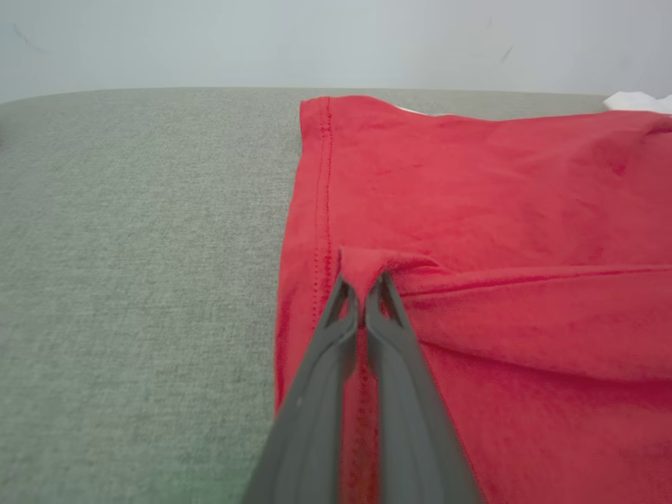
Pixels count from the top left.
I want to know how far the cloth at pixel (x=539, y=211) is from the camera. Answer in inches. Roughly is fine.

About 6 inches

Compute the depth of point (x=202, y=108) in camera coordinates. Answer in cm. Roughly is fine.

About 27 centimeters

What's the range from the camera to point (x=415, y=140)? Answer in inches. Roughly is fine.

About 8 inches

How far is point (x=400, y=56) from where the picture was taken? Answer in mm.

About 448 millimeters

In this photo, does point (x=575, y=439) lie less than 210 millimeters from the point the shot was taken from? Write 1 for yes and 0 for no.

1

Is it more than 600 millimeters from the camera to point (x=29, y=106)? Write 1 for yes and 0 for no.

0

